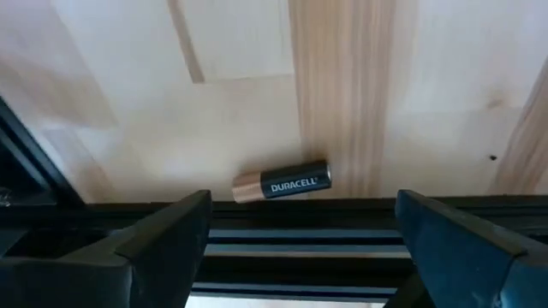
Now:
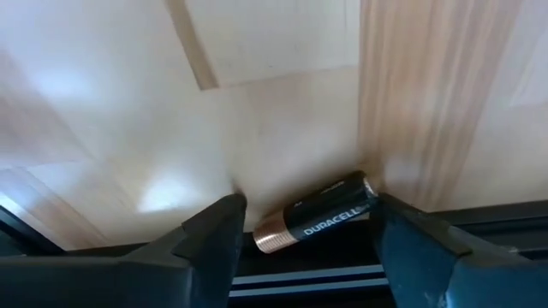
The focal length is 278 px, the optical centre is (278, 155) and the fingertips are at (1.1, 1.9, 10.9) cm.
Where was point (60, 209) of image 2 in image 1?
[90, 169]
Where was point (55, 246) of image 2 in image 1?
[79, 199]
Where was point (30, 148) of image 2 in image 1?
[80, 115]
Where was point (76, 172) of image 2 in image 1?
[108, 139]
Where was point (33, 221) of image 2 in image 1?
[70, 176]
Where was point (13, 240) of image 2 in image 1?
[51, 190]
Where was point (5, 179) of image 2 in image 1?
[58, 137]
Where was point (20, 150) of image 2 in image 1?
[73, 116]
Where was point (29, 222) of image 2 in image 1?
[67, 176]
